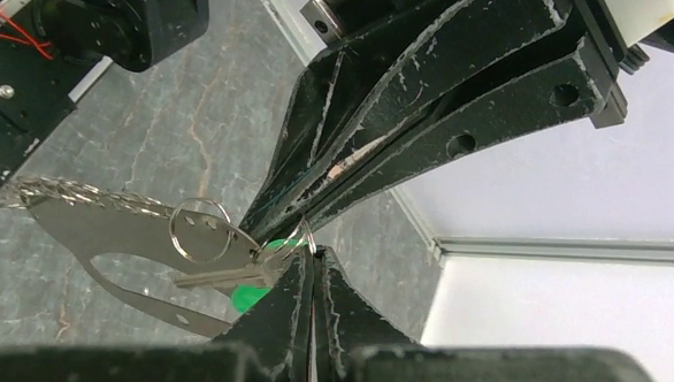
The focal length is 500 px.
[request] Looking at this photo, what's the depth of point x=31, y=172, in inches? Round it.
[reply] roughly 16 in
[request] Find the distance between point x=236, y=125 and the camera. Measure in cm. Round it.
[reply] roughly 58 cm
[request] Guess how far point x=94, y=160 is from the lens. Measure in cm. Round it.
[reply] roughly 45 cm
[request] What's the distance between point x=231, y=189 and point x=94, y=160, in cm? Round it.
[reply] roughly 16 cm
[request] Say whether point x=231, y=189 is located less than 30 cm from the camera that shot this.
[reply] no
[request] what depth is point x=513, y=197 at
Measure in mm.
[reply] roughly 867 mm
